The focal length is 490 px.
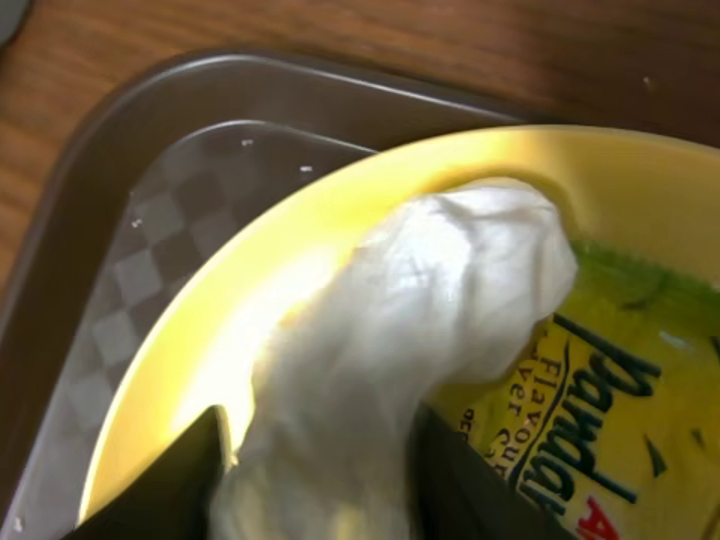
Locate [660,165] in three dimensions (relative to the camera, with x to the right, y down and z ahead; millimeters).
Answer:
(59, -21, 103)

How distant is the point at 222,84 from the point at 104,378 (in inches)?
3.51

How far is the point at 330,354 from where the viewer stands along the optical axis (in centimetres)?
9.0

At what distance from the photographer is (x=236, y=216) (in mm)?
133

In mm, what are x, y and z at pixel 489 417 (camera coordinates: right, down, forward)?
(26, 31, 104)

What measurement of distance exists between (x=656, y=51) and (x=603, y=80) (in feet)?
0.047

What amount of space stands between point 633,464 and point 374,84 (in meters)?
0.103

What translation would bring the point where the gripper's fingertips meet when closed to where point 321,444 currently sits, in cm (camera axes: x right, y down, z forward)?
(0.4, -0.4, -1.0)

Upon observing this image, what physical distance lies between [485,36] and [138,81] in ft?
0.324

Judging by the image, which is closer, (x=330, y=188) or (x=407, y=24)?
(x=330, y=188)

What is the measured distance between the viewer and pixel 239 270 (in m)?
0.110

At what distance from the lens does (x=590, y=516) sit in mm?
102

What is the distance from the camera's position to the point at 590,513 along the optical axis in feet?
0.334

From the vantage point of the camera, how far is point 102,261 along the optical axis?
0.440 ft

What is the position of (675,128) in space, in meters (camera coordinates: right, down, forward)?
(0.077, -0.035, 0.128)

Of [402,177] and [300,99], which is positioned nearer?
[402,177]

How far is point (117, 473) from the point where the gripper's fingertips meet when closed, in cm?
4.7

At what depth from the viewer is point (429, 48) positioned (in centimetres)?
13.7

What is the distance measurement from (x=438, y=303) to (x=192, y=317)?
0.055 meters

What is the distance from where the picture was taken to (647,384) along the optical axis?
0.343ft

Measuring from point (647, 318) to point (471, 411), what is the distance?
41 mm

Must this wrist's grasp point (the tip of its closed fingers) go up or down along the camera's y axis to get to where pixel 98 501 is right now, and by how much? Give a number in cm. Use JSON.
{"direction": "down", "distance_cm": 1.8}

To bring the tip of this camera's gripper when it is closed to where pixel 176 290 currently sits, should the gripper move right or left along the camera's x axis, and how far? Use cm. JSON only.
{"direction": "left", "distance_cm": 4.1}

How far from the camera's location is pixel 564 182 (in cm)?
10.9

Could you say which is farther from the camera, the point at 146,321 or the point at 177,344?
the point at 146,321
